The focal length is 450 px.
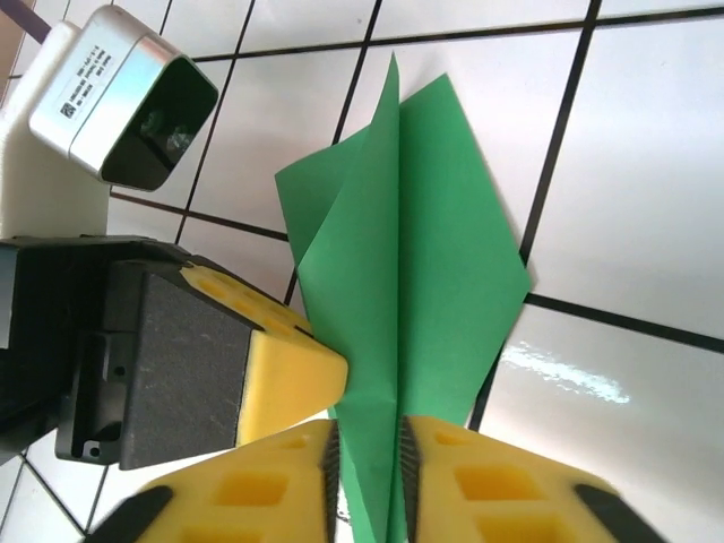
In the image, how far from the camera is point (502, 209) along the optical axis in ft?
0.532

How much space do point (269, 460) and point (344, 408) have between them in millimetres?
82

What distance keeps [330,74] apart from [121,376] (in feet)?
0.557

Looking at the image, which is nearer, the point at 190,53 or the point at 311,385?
the point at 311,385

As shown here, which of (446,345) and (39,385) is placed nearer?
(39,385)

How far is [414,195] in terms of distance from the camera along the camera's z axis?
0.183 metres

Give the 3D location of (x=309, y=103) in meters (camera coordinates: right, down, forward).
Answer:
(-0.027, -0.088, 0.228)

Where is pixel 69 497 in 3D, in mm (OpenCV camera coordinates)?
(-185, 140, 280)

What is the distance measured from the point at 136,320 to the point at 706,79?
7.21 inches

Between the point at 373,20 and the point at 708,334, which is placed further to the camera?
the point at 373,20

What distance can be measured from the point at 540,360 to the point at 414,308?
0.162 feet

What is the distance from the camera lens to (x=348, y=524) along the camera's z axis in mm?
172

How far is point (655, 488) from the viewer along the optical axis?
12.3cm

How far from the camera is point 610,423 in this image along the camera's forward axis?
0.132m

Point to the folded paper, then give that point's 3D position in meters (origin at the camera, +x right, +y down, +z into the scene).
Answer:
(419,250), at (0.023, -0.010, 0.177)

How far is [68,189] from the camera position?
0.455ft

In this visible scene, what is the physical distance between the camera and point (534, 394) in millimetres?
145

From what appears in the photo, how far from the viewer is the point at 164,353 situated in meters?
0.122
